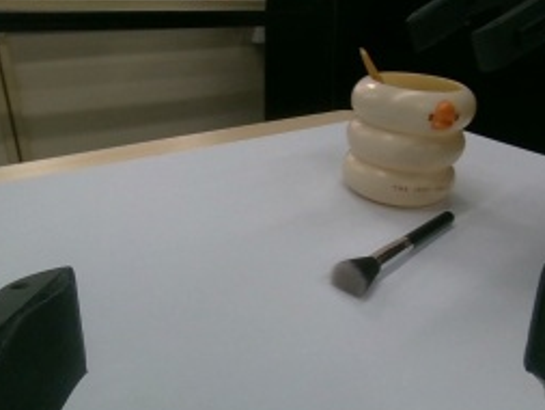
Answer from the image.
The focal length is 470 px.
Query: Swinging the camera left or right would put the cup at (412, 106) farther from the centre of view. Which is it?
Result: left
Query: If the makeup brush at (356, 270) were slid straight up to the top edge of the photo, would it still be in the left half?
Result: no
